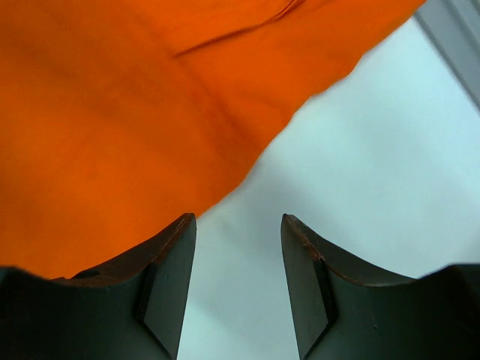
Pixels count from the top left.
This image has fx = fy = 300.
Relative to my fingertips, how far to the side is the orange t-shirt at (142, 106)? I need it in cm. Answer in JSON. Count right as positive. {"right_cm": -6.4}
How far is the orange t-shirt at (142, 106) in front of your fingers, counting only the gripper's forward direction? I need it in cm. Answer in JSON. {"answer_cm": 8.4}
